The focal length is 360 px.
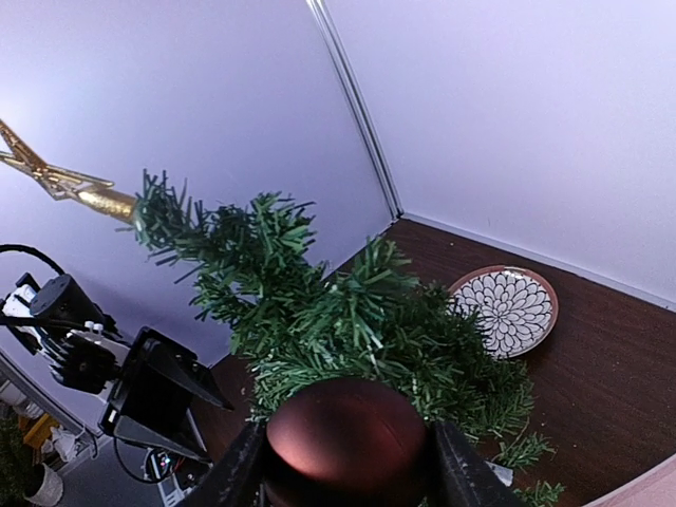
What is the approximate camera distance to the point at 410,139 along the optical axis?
792 mm

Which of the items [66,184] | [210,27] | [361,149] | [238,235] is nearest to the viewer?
[66,184]

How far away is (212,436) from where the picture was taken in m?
0.585

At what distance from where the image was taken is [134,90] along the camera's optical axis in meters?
0.555

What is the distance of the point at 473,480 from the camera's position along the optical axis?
62 millimetres

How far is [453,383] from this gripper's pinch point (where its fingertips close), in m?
0.099

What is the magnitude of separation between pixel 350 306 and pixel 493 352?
0.448 m

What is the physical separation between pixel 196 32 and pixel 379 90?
42.2 cm

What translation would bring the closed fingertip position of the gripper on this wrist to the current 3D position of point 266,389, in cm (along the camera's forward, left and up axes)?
(11.9, 5.0, -3.3)

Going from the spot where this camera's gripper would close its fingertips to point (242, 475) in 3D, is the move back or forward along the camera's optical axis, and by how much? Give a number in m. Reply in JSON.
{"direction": "back", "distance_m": 0.024}

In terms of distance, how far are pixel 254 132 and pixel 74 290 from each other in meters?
0.551

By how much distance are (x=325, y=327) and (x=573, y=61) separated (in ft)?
1.676

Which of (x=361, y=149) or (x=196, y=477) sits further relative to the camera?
(x=361, y=149)

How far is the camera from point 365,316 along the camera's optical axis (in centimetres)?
16.1

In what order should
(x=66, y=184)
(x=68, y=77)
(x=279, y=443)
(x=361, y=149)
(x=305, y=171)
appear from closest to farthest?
(x=279, y=443) → (x=66, y=184) → (x=68, y=77) → (x=305, y=171) → (x=361, y=149)

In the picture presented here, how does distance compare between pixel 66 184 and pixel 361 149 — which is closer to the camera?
pixel 66 184

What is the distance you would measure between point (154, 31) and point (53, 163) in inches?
12.52

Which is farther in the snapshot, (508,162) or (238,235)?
(508,162)

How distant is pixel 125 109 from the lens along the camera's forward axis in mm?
557

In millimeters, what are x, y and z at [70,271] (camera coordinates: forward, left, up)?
(571, 546, -42)

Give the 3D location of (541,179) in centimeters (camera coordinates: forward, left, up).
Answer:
(56.8, -35.6, 12.9)

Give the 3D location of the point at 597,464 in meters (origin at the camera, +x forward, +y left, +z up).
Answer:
(0.319, -0.324, -0.272)

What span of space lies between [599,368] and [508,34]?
1.727ft

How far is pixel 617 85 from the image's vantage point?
356mm

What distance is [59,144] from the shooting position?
19.73 inches

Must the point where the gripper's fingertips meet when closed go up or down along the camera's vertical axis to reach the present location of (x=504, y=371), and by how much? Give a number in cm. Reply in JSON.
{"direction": "down", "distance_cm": 3.7}

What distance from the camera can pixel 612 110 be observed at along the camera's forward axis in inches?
15.15
